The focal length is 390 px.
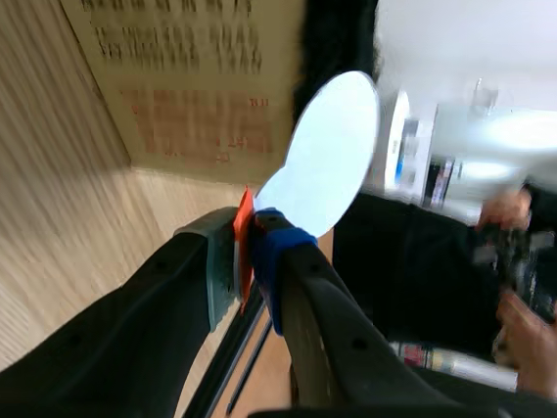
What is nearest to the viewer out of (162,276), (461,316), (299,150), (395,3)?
(162,276)

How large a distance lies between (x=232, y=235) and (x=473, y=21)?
2.052m

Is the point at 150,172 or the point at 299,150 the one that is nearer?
the point at 299,150

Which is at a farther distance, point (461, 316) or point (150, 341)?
point (461, 316)

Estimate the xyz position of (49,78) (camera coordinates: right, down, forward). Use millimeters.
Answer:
(-92, -52, 155)

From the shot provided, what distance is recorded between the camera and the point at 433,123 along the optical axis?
7.712 ft

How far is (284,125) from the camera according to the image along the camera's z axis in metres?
0.145

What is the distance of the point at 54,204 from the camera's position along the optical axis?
16.7cm

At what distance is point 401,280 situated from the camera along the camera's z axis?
34.54 inches

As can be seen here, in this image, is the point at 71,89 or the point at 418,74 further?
the point at 418,74

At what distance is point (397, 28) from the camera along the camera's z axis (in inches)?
76.95

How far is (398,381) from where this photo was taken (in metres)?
0.058

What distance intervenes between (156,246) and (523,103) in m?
2.426

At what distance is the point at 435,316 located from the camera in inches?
33.61

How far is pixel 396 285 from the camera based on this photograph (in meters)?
0.881

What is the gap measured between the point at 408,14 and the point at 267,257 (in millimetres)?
2041

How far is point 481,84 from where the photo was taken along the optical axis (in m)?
2.175

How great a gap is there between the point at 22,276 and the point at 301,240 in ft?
0.416

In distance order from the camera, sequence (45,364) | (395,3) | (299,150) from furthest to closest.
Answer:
(395,3) > (299,150) > (45,364)

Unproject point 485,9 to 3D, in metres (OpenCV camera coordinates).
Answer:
(0.897, -0.868, 1.635)

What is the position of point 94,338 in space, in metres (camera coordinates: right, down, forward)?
(-0.031, 0.022, 0.064)

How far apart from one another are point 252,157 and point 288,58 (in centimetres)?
4.8
